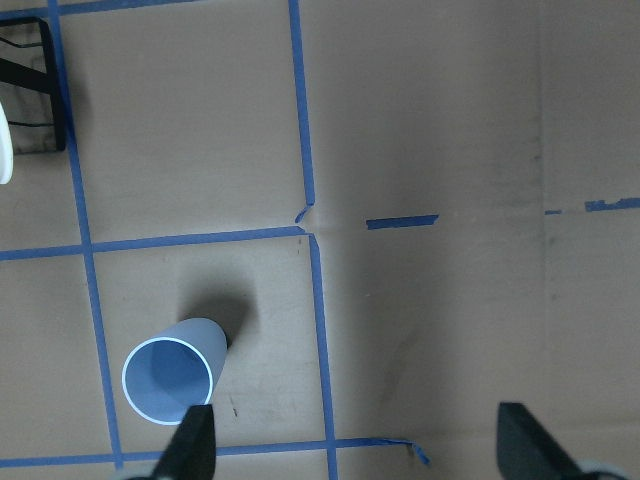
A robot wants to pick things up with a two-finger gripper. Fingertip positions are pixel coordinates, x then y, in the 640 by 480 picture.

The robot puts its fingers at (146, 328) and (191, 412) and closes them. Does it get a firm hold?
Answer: Yes

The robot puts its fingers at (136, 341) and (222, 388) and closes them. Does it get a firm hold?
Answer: Yes

